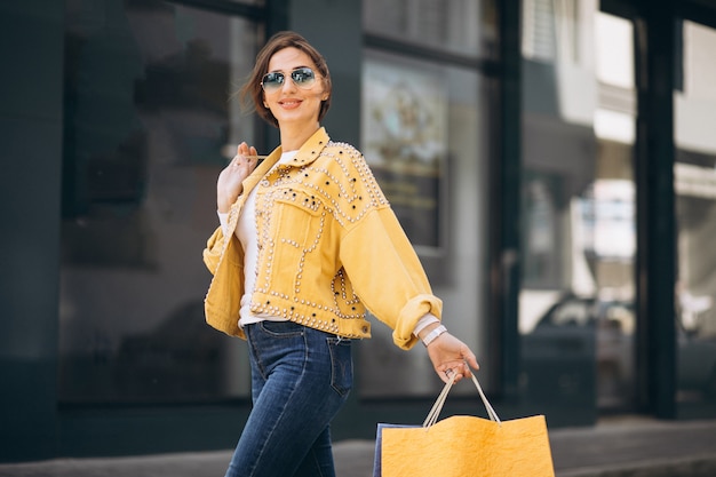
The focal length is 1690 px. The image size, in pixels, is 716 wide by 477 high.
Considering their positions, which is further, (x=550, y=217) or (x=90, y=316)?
(x=550, y=217)

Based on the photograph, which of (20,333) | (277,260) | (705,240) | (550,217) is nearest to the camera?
(277,260)

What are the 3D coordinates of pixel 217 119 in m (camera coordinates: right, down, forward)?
(-1.07, -0.91, 12.87)

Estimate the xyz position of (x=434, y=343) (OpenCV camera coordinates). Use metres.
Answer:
(0.20, 0.27, 4.34)

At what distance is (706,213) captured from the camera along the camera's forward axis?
812 inches

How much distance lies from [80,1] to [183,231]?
1883 millimetres

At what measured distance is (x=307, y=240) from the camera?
4602 mm

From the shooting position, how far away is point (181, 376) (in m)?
12.3

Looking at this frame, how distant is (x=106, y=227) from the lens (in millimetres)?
11728

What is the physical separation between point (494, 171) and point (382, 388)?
9.22 ft

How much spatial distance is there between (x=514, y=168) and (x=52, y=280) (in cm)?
644

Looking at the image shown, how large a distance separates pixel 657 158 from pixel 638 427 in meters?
3.41

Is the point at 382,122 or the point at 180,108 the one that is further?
the point at 382,122

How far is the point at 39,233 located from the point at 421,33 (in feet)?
18.4

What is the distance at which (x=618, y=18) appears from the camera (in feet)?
62.0

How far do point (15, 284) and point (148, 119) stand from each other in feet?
6.60

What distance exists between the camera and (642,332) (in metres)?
19.4

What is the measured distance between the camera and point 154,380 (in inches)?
475

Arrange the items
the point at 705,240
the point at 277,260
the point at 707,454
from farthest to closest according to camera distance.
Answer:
the point at 705,240, the point at 707,454, the point at 277,260

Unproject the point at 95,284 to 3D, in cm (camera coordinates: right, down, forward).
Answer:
(-180, 31, 1156)

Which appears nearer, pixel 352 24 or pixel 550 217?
pixel 352 24

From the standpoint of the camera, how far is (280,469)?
447 cm

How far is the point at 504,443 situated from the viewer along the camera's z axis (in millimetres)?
4348
